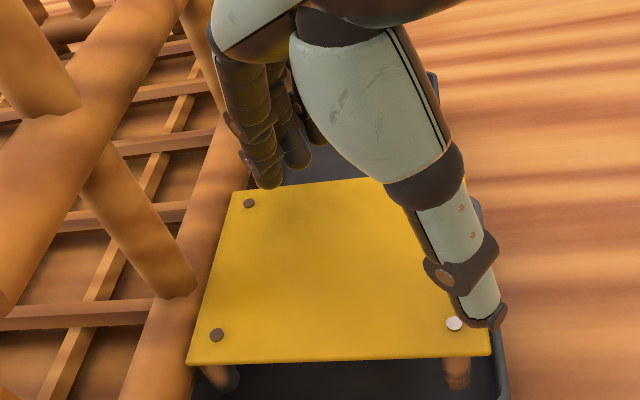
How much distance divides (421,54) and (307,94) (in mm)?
341

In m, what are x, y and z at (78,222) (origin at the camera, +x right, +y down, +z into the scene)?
(-0.143, 0.013, 0.318)

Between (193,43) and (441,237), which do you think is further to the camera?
(193,43)

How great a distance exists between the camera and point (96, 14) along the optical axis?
1.676ft

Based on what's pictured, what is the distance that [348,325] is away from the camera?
0.212m

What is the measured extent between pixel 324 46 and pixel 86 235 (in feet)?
0.877

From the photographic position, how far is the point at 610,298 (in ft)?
0.842

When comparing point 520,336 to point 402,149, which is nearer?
point 402,149

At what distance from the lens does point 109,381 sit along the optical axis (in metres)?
0.257

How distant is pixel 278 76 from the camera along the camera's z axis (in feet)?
0.723

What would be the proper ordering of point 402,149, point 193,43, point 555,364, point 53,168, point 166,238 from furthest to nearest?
point 193,43 > point 555,364 > point 166,238 > point 53,168 > point 402,149

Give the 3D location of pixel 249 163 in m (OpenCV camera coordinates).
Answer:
(-0.030, -0.016, 0.231)

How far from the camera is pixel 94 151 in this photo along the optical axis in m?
0.176

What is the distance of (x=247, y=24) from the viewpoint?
139 millimetres

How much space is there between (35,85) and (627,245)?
27.4 cm

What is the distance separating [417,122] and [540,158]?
0.232m

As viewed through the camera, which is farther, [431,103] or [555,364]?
[555,364]

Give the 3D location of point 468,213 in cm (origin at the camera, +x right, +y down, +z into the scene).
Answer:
(4.1, 0.4, 15.0)

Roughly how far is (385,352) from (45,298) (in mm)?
209

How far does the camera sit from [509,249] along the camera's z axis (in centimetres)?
28.9

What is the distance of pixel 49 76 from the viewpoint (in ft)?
0.535

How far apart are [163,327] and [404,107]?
0.152 metres

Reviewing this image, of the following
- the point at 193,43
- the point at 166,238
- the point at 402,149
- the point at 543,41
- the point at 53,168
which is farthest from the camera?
the point at 543,41
